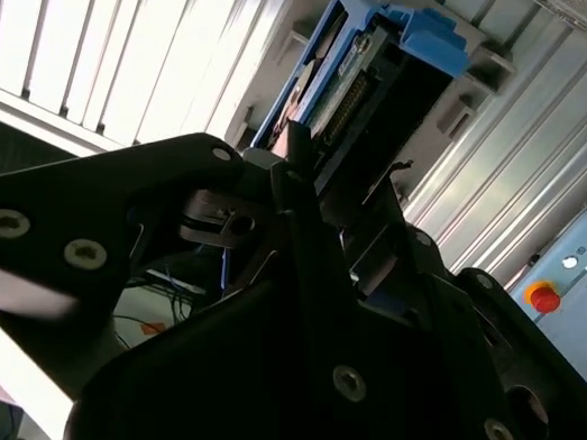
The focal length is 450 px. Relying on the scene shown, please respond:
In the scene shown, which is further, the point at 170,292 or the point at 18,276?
the point at 170,292

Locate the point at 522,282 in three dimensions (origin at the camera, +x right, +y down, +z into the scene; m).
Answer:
(0.264, 0.072, 0.509)

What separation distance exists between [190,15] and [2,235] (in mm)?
387

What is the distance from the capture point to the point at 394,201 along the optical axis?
0.138 metres

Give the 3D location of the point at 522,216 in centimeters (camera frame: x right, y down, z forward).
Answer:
(26.2, -0.5, 50.3)

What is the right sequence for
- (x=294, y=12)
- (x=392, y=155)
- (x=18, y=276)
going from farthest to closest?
(x=294, y=12)
(x=392, y=155)
(x=18, y=276)

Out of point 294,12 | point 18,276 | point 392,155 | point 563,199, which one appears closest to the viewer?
point 18,276

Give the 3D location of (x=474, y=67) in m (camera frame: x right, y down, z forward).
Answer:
(0.167, -0.140, 0.401)

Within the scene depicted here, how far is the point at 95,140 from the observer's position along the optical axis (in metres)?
0.470

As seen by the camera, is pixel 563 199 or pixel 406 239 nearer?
pixel 406 239

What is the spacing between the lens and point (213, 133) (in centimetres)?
46.2

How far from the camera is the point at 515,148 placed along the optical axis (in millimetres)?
460

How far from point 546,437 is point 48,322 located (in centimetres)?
9.7

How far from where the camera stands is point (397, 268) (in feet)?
0.388

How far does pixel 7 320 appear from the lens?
2.67 inches

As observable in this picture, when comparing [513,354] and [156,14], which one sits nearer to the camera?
[513,354]

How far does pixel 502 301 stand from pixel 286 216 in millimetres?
62

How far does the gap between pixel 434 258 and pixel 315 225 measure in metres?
0.038

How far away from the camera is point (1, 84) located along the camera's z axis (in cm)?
44.2

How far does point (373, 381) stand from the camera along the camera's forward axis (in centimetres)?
7.0

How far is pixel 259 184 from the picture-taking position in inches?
4.55

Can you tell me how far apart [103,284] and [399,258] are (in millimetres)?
76

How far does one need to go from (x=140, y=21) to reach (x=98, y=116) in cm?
11.1
